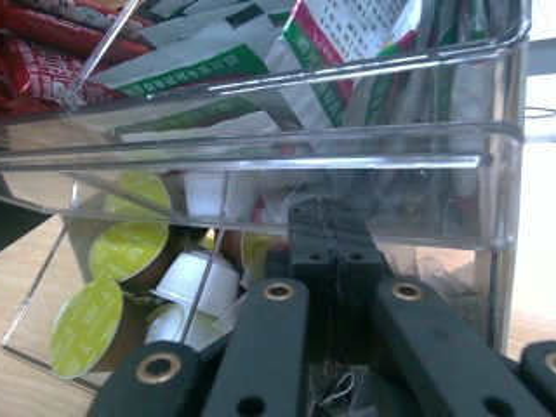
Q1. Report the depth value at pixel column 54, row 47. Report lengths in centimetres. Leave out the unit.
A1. 13.3

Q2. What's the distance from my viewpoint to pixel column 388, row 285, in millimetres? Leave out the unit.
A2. 74

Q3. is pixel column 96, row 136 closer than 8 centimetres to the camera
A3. No.

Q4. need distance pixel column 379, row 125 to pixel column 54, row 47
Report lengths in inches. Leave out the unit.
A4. 4.6

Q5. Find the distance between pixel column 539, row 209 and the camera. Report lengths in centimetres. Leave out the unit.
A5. 31.8

